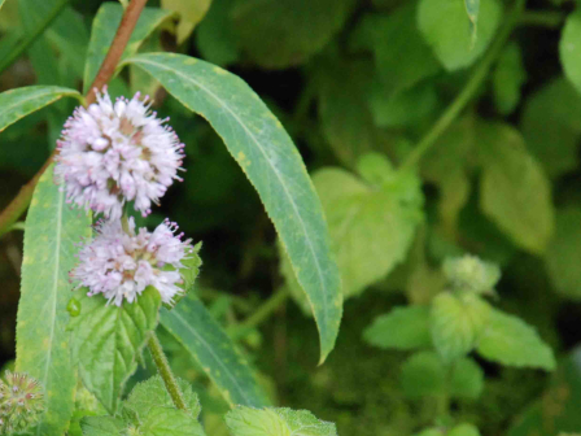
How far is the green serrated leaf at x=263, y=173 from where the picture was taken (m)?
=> Roughly 0.256m from the viewpoint.
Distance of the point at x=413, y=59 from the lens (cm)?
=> Somewhere near 37.5cm.
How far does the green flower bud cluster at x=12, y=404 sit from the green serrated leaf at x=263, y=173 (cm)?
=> Close to 6.8cm.
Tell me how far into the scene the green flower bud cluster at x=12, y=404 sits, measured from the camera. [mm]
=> Approximately 245mm.
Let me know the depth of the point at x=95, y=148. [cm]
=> 21.3cm, roughly.
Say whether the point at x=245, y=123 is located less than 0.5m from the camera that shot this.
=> yes
